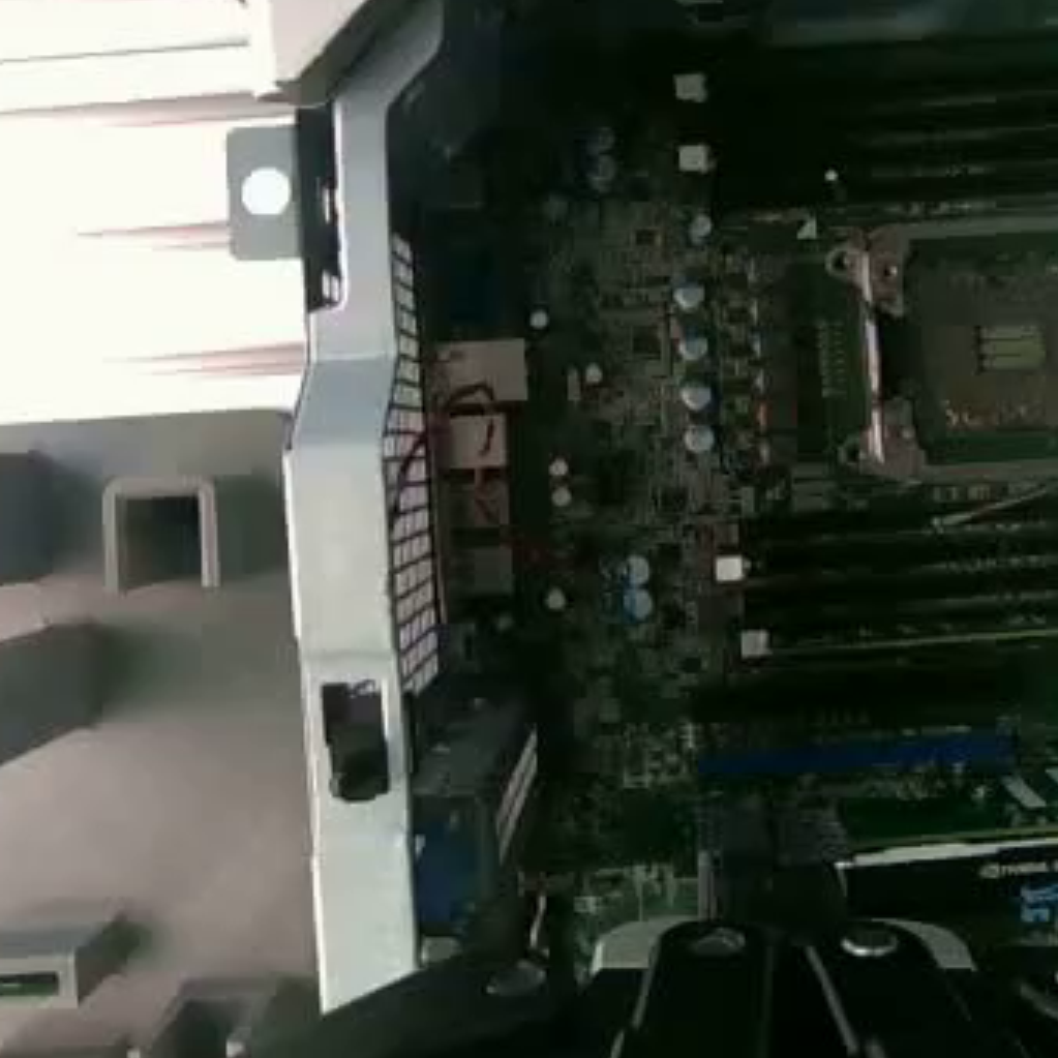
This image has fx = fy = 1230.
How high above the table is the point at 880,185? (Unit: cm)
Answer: 1.6 centimetres
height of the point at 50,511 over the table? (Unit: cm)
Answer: 0.0 centimetres
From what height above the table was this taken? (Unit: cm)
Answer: 37.1 centimetres
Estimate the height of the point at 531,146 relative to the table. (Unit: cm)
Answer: 1.5 centimetres
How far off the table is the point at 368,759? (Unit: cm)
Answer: 16.3 centimetres
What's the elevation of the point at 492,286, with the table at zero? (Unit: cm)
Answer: 1.5 centimetres
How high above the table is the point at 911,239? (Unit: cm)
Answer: 1.6 centimetres
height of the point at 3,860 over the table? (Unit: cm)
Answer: 0.0 centimetres
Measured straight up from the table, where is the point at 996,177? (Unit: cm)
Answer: 1.6 centimetres
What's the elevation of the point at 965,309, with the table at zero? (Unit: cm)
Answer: 1.7 centimetres
